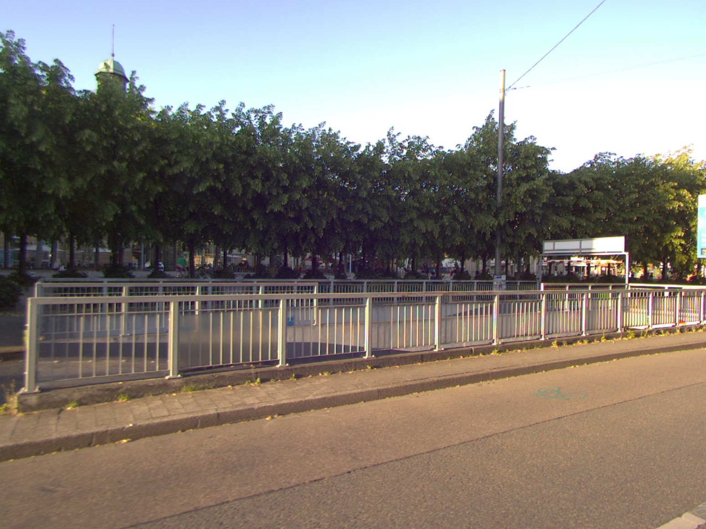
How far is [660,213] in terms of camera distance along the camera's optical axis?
79.6 feet

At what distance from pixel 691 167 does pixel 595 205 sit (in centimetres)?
710

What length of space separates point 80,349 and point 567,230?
2181 cm

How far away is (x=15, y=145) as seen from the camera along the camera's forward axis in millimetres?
12209

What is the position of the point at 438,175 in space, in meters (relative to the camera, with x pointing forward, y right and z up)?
(20.50, 3.89, 3.91)

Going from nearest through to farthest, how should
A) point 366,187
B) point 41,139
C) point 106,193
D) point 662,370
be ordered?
point 662,370, point 41,139, point 106,193, point 366,187

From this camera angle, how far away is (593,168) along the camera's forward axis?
77.4 feet

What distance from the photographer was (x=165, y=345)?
8630 millimetres

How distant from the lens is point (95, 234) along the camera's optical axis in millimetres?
14575

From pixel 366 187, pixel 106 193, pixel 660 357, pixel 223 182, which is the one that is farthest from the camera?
pixel 366 187

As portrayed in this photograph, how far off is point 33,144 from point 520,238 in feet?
63.7

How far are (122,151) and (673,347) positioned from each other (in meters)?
15.7

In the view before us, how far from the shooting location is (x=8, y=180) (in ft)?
45.0

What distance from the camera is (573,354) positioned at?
25.8ft

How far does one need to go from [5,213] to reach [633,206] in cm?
2690

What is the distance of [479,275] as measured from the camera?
919 inches

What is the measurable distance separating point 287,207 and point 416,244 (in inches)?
244

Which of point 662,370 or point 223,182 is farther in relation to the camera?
point 223,182

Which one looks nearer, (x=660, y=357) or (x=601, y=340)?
(x=660, y=357)

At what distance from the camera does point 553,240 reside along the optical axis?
2044 cm

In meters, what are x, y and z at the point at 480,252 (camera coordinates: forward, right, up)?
(25.62, 7.26, 0.66)

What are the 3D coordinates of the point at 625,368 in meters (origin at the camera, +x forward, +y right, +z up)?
(7.20, 4.37, -1.60)

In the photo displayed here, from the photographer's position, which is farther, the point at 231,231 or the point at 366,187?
the point at 366,187
